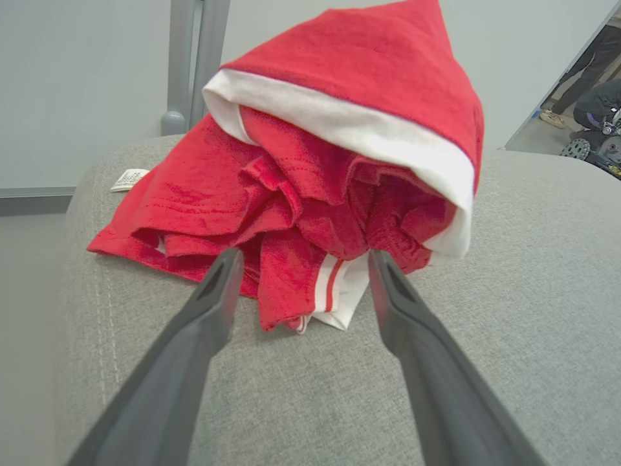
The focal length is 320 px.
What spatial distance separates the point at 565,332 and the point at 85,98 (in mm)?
632

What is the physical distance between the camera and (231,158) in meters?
0.175

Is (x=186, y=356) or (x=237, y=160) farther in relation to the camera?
(x=237, y=160)

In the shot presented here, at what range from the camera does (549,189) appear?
449 millimetres

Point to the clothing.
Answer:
[332, 195]

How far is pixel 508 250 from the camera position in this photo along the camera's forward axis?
29.5 centimetres

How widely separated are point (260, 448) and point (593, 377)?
0.754 ft

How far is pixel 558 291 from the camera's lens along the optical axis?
273mm

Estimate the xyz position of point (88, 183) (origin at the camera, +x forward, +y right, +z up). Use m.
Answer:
(0.255, -0.188, 0.042)

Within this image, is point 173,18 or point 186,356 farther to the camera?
point 173,18

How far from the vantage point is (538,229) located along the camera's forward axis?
0.345 m

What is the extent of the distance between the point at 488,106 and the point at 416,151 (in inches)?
35.18

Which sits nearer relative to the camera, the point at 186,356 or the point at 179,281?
the point at 186,356

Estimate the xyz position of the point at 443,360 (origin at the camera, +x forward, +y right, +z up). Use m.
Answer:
(0.069, 0.028, -0.027)

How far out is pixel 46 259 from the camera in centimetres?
50.2

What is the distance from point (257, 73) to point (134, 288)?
0.137 metres

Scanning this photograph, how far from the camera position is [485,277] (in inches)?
10.01

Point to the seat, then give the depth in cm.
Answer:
(559,292), 27.4 cm

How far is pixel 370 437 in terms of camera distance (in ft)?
0.488
